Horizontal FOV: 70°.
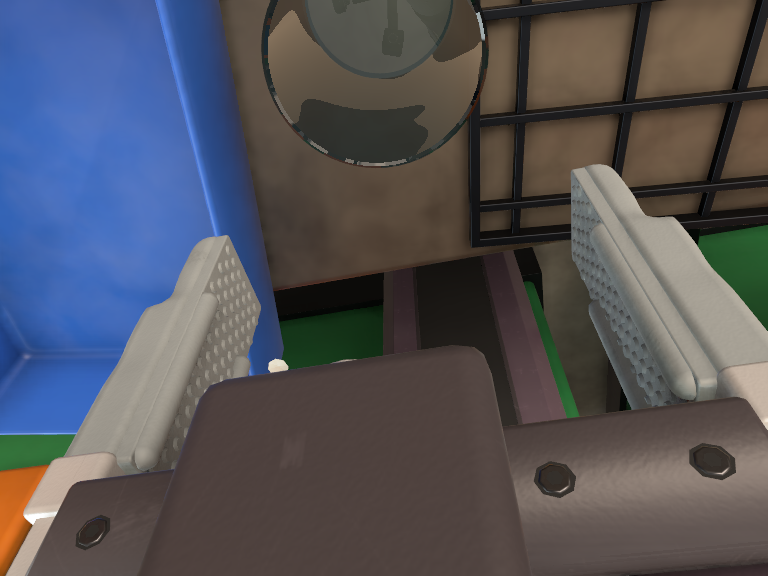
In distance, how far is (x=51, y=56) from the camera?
33.6cm

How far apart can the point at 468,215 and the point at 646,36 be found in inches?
6.21

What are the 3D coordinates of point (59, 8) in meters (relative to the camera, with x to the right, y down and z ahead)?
(-0.189, -0.163, 0.320)

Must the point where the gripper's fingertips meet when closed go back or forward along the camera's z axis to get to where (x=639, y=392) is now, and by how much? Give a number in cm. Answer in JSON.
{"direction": "back", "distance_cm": 4.6}

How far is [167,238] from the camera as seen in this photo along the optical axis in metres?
0.417

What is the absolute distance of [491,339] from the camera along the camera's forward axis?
32.09 inches

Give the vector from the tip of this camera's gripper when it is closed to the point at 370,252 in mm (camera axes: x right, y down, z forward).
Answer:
(-16, -15, 273)

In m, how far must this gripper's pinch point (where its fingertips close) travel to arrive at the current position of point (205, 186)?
0.177

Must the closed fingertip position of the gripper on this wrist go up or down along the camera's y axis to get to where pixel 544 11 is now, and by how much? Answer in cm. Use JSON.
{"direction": "up", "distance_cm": 14.6}

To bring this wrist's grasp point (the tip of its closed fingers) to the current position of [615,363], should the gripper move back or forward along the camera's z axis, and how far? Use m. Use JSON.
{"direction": "back", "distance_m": 0.038}

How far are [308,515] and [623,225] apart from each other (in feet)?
0.324

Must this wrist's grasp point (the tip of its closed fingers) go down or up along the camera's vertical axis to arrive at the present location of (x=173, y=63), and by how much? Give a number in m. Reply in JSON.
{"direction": "up", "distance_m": 0.093}

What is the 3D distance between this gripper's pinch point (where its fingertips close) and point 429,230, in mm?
264

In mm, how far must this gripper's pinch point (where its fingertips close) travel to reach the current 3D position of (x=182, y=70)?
170

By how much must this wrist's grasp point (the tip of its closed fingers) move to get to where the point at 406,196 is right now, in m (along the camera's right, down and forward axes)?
(0.011, -0.054, 0.243)

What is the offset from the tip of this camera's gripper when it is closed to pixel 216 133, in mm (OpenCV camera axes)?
(-99, -74, 151)

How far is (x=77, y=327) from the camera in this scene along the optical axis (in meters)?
0.473

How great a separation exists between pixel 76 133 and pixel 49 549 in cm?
36.2

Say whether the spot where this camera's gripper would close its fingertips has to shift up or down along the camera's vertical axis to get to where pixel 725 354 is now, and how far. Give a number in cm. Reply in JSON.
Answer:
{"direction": "down", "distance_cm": 2.3}

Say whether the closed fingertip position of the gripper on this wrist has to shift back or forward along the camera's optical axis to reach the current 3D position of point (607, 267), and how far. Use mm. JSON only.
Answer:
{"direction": "back", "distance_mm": 45}
